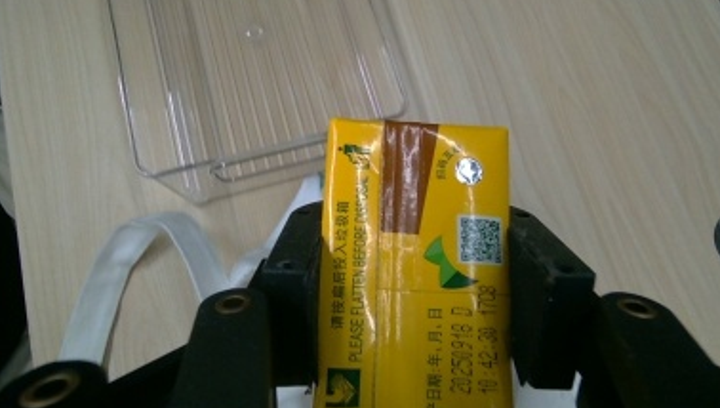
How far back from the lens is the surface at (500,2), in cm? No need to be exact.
35 cm.

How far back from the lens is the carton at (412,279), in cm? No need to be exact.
8 cm.

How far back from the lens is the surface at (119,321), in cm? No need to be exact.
28 cm.

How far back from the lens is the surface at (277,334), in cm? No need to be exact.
7 cm.

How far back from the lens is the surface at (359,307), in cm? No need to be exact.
8 cm.

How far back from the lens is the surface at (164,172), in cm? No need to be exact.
30 cm.

